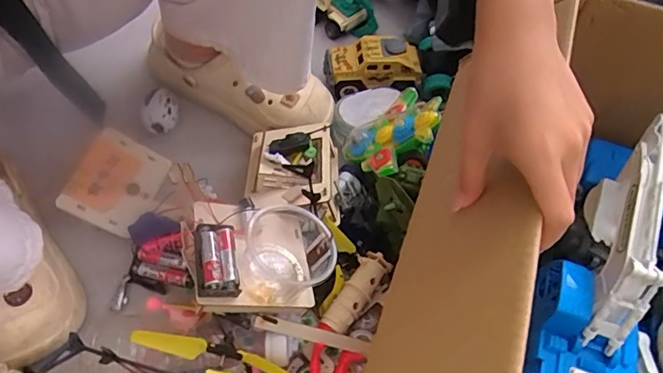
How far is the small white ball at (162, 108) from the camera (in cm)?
56.8
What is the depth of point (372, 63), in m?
0.58
